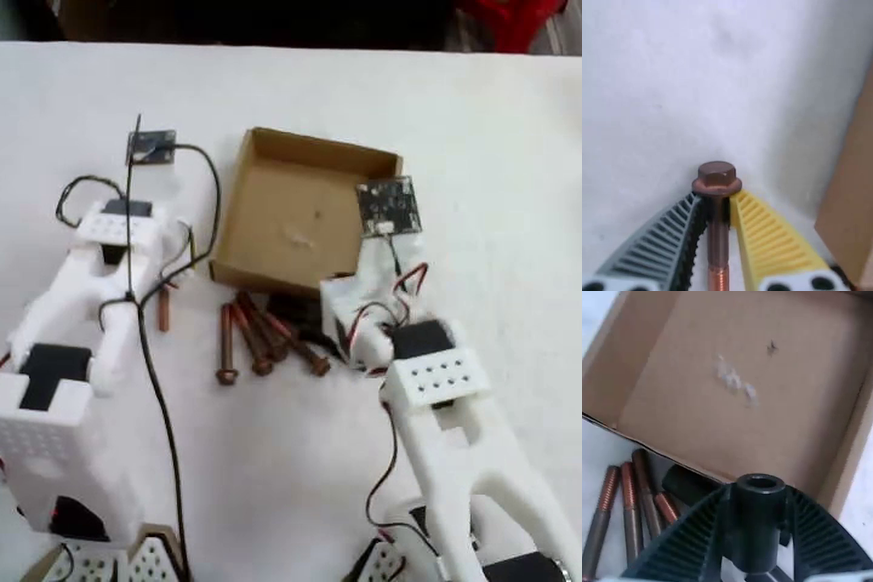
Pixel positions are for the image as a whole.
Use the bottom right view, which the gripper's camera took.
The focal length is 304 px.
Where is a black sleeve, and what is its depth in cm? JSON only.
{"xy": [759, 523], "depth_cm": 12.1}
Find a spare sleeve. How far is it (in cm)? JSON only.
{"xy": [688, 482], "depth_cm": 19.0}
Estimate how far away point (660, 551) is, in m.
0.092
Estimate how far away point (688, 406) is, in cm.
20.7
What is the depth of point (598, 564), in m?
0.190
